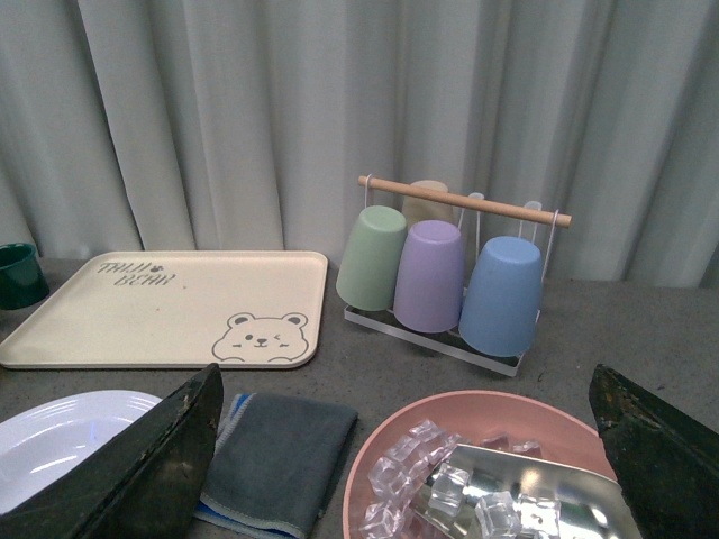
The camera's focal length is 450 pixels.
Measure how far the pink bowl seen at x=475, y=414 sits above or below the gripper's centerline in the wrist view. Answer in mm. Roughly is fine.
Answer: Down: 202 mm
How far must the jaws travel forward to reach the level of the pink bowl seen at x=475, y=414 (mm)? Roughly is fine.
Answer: About 174 mm
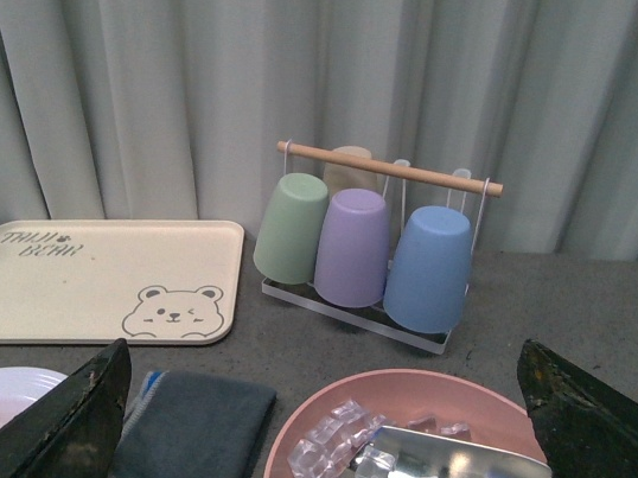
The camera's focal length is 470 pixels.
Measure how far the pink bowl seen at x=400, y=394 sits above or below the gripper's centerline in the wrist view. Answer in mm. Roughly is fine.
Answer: Down: 201 mm
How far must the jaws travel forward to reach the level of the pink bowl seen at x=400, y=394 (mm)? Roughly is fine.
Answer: About 172 mm
